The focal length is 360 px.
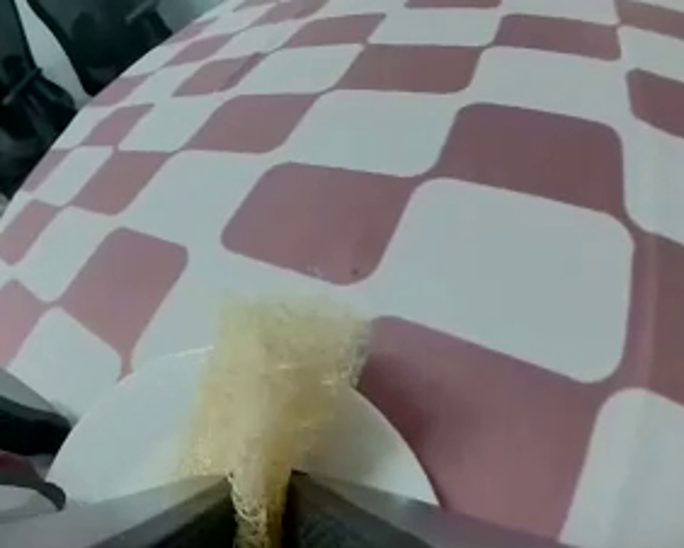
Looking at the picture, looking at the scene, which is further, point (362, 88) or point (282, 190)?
point (362, 88)

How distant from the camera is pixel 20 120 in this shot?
0.96 meters

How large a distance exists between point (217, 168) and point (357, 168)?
0.293 feet

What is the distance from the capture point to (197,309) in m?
0.15

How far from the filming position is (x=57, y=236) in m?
0.22

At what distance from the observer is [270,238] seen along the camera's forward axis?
0.547ft

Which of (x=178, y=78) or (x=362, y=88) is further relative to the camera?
(x=178, y=78)

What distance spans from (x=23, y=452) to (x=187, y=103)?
0.28 m

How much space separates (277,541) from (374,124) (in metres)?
0.20

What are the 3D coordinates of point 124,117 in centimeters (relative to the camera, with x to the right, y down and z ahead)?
(-20.8, -15.8, 30.2)

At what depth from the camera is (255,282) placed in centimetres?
15.5

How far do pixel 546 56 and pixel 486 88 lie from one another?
2.24 inches

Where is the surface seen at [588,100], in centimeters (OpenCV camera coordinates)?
(13.5, -9.2, 17.5)

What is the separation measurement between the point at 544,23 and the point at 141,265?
1.046ft

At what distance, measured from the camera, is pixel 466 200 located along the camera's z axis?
15.5 centimetres

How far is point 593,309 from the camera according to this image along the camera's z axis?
11.9 centimetres

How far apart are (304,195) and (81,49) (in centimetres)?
153.0

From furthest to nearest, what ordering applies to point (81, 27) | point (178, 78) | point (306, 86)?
1. point (81, 27)
2. point (178, 78)
3. point (306, 86)

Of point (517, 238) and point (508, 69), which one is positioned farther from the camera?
point (508, 69)

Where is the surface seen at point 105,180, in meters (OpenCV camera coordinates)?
(-0.182, -0.076, 0.243)

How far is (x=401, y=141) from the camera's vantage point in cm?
18.5

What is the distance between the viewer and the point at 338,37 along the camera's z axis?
10.89 inches

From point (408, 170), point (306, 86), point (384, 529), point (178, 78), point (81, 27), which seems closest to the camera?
point (384, 529)
